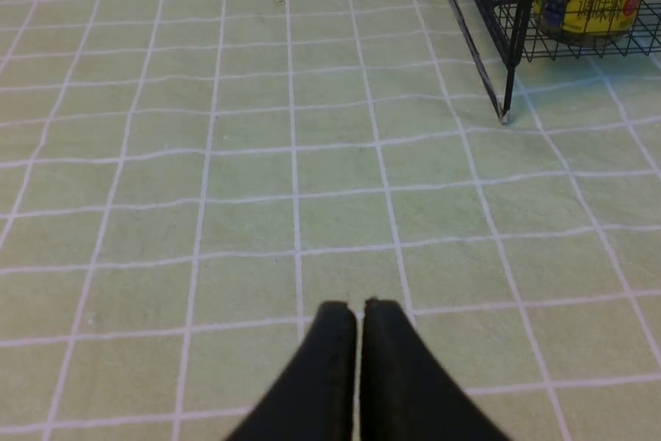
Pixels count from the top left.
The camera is 23.6 cm above the work surface.
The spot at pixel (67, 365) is 0.0 cm above the work surface.
